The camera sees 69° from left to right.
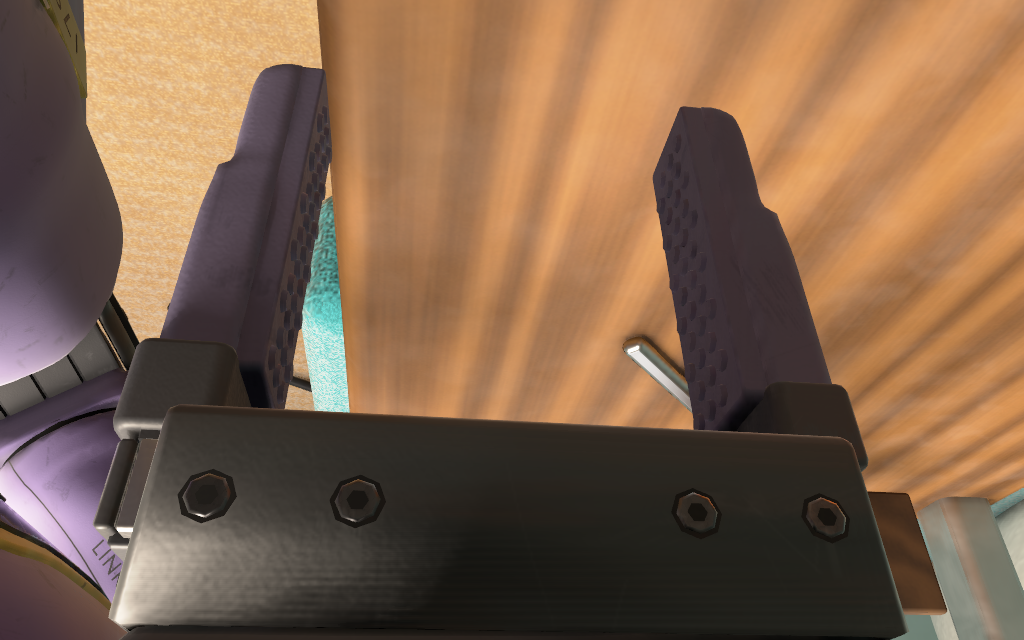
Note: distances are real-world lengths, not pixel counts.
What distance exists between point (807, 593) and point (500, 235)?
311mm

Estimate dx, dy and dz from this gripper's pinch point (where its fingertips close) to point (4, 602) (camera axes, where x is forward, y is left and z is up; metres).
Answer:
(0.009, 0.091, -0.085)

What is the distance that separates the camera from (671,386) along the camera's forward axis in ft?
1.559

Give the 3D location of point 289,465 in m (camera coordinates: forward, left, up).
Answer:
(0.067, 0.020, -0.013)

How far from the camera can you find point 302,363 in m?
2.044

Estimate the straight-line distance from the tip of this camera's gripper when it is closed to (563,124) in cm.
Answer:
19.3

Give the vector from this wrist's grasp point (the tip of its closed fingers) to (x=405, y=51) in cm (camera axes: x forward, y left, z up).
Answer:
(15.5, 3.9, 6.9)

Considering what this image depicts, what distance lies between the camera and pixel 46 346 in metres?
0.290

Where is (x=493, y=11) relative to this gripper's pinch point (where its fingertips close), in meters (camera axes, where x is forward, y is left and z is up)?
(0.142, 0.005, 0.079)

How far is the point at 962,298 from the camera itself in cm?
41.7

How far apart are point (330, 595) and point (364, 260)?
1.093 ft

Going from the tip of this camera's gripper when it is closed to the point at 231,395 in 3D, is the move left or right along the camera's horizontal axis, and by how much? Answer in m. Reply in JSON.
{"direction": "left", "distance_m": 0.029}

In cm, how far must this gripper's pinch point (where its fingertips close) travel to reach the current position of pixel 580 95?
18.5

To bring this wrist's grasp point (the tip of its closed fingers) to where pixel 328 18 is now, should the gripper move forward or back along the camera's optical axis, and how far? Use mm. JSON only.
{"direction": "forward", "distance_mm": 150}

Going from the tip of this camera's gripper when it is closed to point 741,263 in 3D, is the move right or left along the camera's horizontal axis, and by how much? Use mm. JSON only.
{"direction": "right", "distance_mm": 34}

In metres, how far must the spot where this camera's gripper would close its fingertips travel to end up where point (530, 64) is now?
0.174

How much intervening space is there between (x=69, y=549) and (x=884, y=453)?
1.826 ft

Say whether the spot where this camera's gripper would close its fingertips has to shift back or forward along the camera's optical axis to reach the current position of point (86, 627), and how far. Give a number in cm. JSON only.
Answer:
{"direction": "forward", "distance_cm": 1.8}

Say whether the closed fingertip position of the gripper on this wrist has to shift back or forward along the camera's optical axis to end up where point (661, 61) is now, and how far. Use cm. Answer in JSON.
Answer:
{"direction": "forward", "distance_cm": 16.0}

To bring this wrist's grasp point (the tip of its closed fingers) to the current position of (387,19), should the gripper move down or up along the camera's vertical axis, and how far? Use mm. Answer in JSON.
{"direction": "up", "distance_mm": 77}
